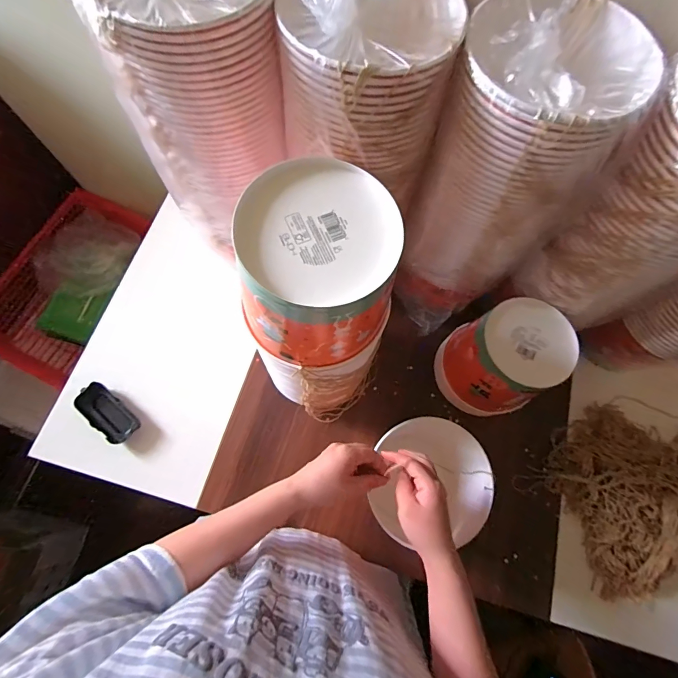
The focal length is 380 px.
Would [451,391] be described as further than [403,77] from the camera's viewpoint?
Yes

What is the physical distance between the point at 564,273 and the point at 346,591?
0.455m

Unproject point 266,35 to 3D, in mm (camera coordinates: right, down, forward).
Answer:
(-66, -278, 347)

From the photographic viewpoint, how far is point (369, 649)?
30.7 centimetres

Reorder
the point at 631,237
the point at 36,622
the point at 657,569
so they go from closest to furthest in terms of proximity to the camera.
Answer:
the point at 36,622 < the point at 631,237 < the point at 657,569

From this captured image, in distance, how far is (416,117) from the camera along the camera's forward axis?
357 millimetres

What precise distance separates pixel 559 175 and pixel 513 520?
52.9 cm

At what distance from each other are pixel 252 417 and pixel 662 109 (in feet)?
2.046

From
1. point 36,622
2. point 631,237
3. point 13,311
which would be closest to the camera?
point 36,622

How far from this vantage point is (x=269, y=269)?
0.929 feet

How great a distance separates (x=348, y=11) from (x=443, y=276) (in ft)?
1.066

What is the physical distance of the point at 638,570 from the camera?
0.576 metres

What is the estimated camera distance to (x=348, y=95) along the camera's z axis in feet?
1.054

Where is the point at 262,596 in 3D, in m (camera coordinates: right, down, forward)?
(-0.067, 0.226, 0.330)

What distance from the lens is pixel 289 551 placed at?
43.3 centimetres

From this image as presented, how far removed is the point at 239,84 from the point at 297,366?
280mm

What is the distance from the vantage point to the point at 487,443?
656 millimetres

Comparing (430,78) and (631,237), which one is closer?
(430,78)

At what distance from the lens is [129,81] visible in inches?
14.12

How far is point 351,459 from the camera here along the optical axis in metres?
0.435

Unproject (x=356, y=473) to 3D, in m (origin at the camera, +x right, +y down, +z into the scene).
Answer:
(0.020, 0.158, 0.445)

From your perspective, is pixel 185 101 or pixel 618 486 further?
pixel 618 486

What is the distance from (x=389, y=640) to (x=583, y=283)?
1.511 ft
